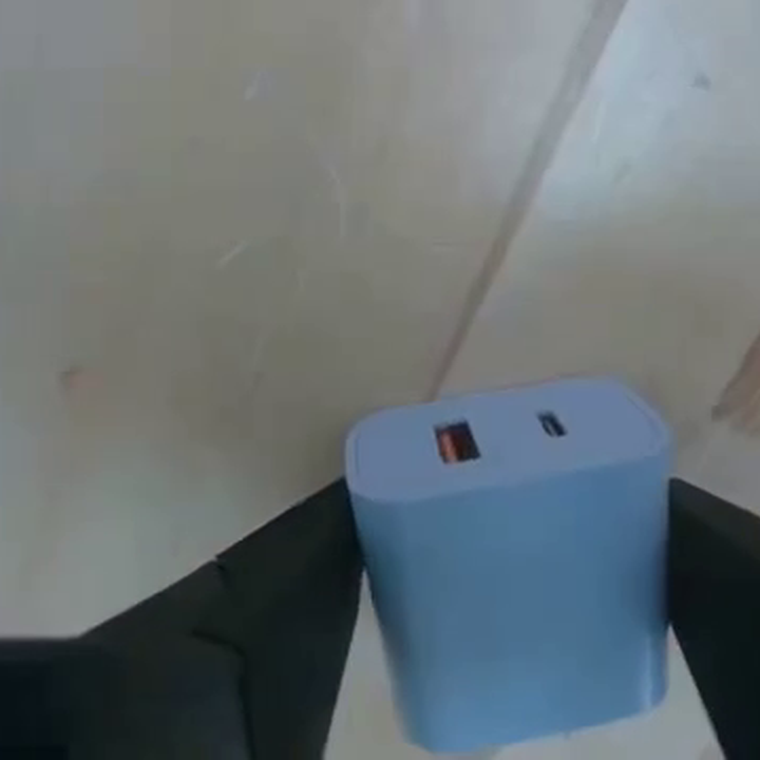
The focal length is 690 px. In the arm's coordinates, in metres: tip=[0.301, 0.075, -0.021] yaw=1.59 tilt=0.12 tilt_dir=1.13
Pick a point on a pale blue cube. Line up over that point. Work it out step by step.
Pale blue cube: pixel (509, 554)
Spot straight below the gripper: (508, 501)
Offset right in the image ≈ -0.006 m
Offset up in the image ≈ 0.012 m (measured in the arm's xy plane; from this camera angle, the point appears below the landing spot)
Image right, in the arm's axes = (cos(yaw), sin(yaw)) = (cos(1.59), sin(1.59)) = (-0.019, 1.000)
Image up, in the arm's axes = (-sin(yaw), cos(yaw)) = (-1.000, -0.019)
Move = offset right · image right + offset up · image up = -0.006 · (-0.019, 1.000) + 0.012 · (-1.000, -0.019) = (-0.012, -0.006) m
New position = tip + move = (0.301, 0.075) + (-0.012, -0.006) = (0.289, 0.069) m
Length of the move = √((-0.012)² + (-0.006)²) = 0.013 m
Already lined up (within 0.02 m)? 0.013 < 0.02, so yes
